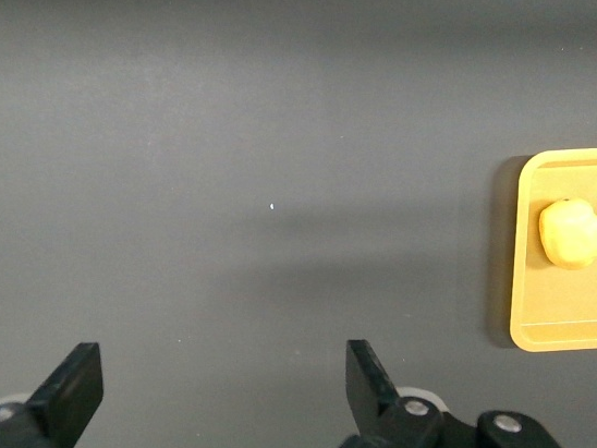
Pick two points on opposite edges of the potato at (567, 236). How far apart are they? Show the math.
True size ≈ 8.5 cm
Opposite edges: (567, 200), (567, 268)
Apparent size = 268 - 200 = 68 px
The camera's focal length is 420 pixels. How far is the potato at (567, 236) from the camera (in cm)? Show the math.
Distance = focal length · true size / apparent size = 420 · 8.5 / 68 = 52.5 cm
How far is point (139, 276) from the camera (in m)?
0.55
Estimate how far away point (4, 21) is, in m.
0.49
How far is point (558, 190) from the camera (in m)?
0.54
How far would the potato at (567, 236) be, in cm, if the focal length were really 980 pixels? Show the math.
Distance = focal length · true size / apparent size = 980 · 8.5 / 68 = 122.5 cm
